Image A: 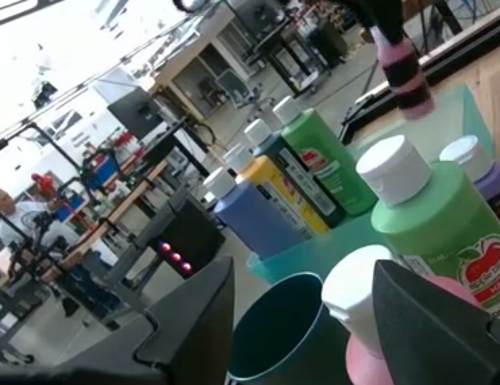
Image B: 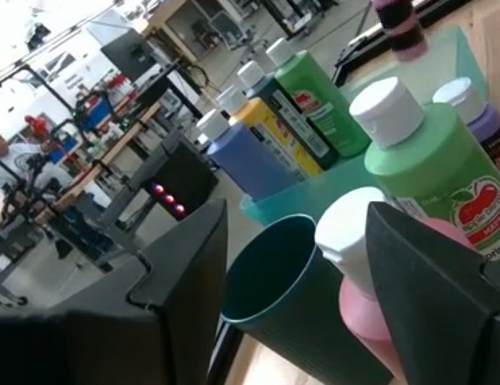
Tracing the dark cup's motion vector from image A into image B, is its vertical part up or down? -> up
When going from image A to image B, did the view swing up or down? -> down
